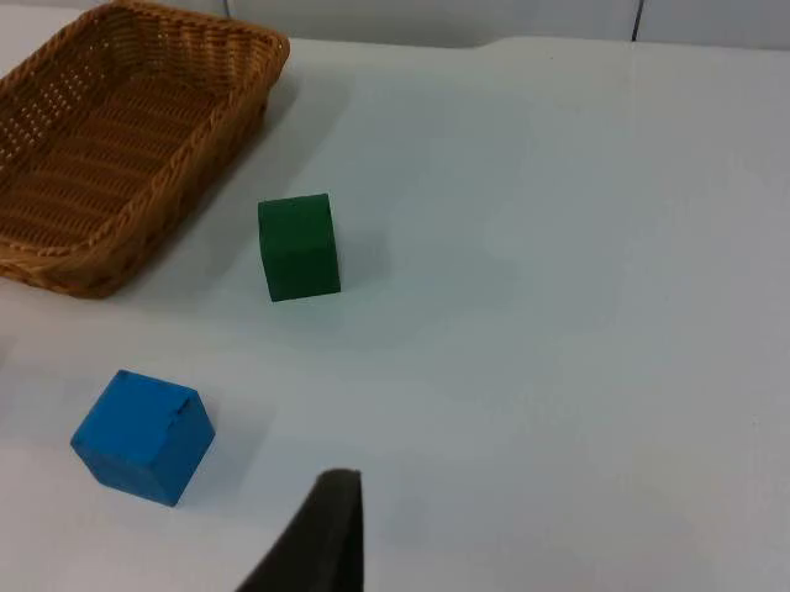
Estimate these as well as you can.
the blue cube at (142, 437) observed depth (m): 0.39
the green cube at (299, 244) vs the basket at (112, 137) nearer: green cube
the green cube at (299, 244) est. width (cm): 5
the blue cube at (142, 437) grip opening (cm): 7
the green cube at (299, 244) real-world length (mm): 68
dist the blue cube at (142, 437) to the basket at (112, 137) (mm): 326
